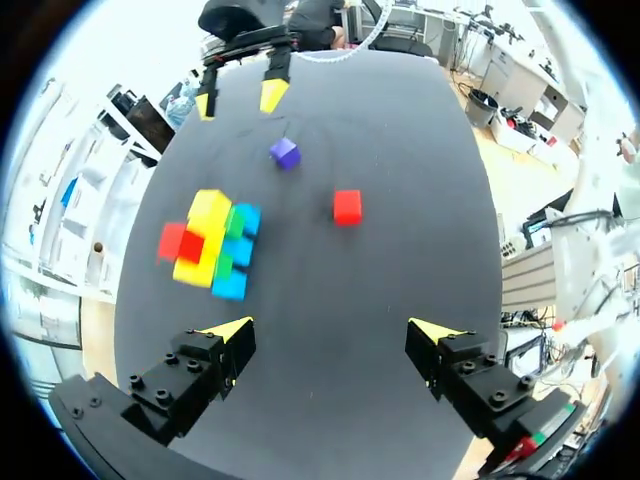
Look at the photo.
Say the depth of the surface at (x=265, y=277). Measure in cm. Looks like 24.7 cm.
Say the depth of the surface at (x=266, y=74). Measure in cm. Looks like 16.3 cm.
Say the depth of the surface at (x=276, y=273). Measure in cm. Looks like 24.7 cm.
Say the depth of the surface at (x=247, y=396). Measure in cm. Looks like 20.1 cm.
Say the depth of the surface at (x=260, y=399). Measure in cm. Looks like 19.9 cm.
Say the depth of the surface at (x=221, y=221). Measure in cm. Looks like 19.6 cm.
